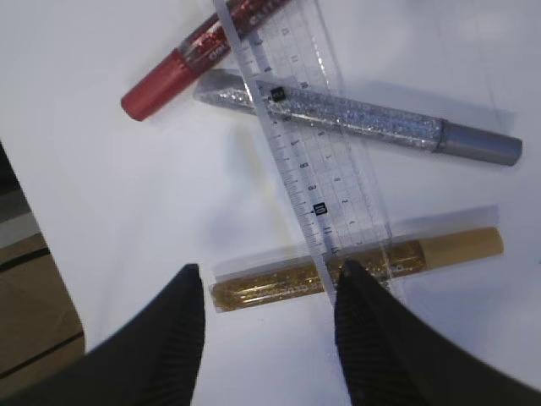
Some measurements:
Between the point at 272,370 and the brown floor at 34,339, how much farther out is the latter? Give it in cm. No need to be exact.

roughly 95 cm

what is distance of the point at 334,38 to the camera
Give it in cm. No need to be exact.

roughly 17 cm

How far is the point at 254,169 from where the picture was taken? Give it in cm. No need to be exact.

roughly 19 cm

I want to know how far the point at 25,321 is from the camera. Give it in cm. No need to be exact.

roughly 115 cm

How far are the brown floor at 34,339 and the point at 272,370 from each other? Give it in cm. No need to be exact.

roughly 121 cm

